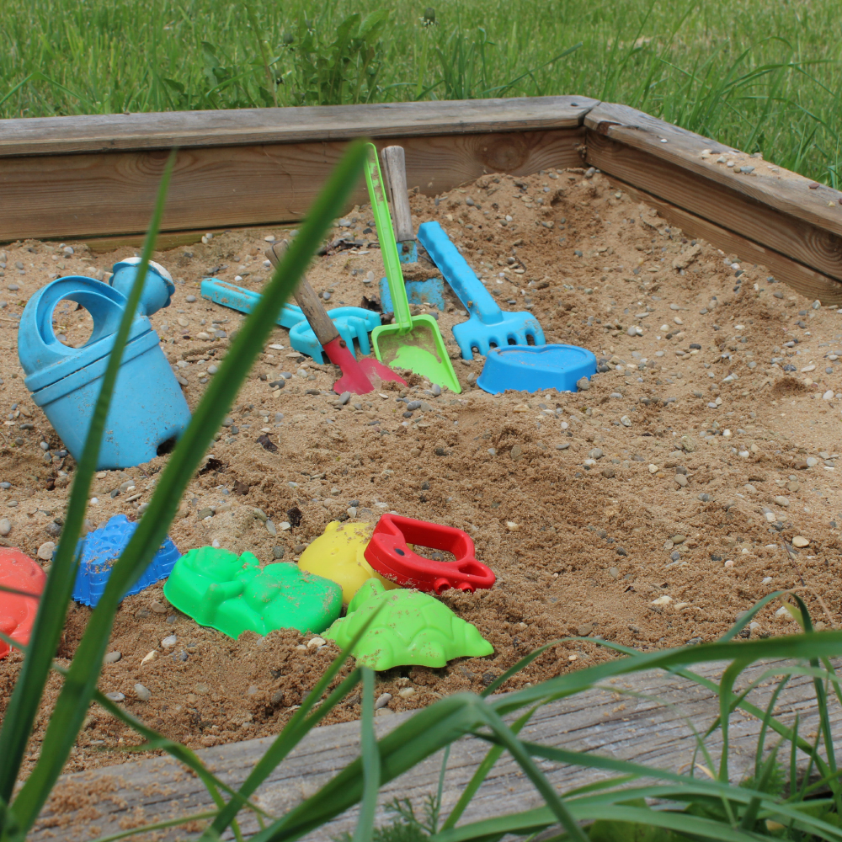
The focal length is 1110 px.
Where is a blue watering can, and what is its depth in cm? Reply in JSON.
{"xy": [85, 367], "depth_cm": 117.1}
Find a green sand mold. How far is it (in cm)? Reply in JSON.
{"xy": [251, 594], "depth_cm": 101.5}
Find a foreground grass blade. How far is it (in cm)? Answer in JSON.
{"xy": [173, 486], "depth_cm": 61.4}
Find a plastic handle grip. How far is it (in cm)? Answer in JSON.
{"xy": [387, 241], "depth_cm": 146.5}
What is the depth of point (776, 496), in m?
1.165
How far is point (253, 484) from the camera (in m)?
1.169
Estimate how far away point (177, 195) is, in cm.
158.6
